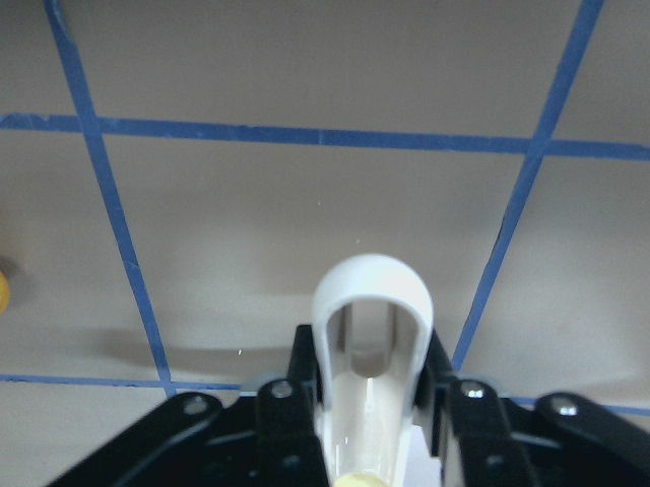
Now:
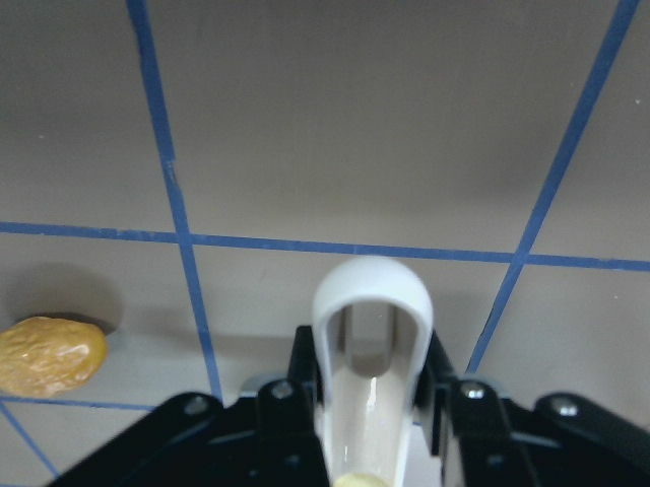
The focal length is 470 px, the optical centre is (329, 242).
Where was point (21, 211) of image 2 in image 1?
out of view
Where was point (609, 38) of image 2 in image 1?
out of view
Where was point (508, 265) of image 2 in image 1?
[523, 157]
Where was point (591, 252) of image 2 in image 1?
[632, 133]
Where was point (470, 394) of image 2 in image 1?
on the gripper
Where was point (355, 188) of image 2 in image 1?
[316, 36]
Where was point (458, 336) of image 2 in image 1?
[458, 266]
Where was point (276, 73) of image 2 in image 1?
out of view
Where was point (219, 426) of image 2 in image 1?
on the gripper
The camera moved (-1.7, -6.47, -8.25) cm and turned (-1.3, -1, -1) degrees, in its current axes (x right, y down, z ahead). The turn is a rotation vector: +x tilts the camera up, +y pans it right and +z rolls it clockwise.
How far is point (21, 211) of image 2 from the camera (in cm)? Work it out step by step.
Same point in image 1: out of view, so can't triangulate
Depth: about 31.5 cm
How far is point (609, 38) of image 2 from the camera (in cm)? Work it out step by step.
Same point in image 1: out of view, so can't triangulate
Depth: about 23.6 cm
